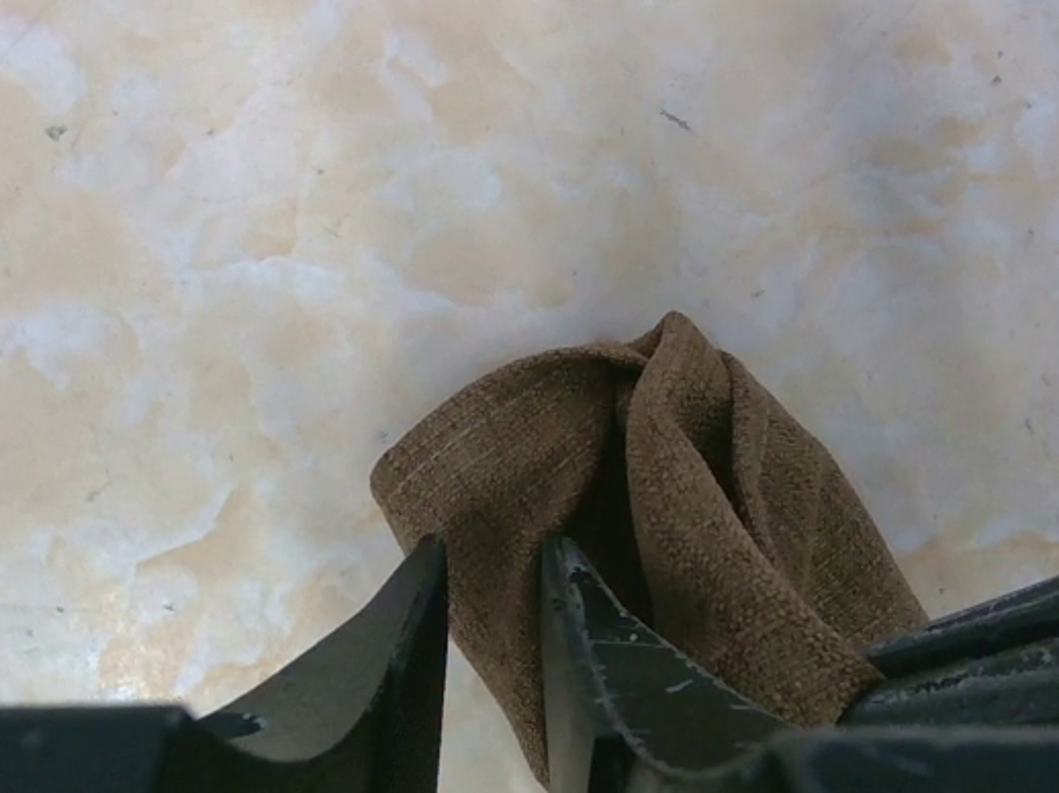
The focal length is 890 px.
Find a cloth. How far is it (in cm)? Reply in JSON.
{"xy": [765, 599], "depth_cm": 11.7}
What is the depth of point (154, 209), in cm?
18.4
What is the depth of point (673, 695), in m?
0.083
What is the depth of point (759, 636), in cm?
11.5
